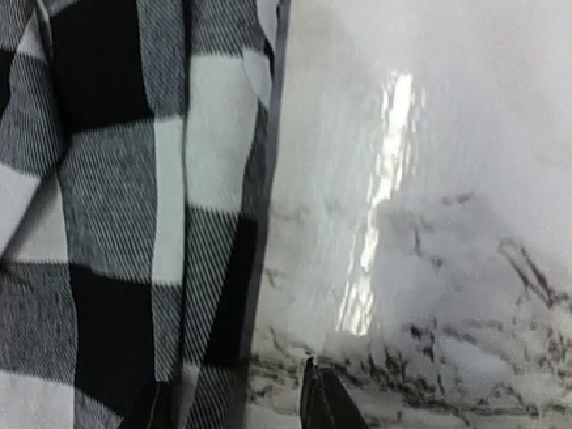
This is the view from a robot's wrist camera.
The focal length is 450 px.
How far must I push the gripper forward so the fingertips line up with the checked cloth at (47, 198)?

47 millimetres ahead.

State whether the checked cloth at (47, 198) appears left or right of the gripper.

Pretty sure it's left.

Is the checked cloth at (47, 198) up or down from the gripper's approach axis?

It's up.

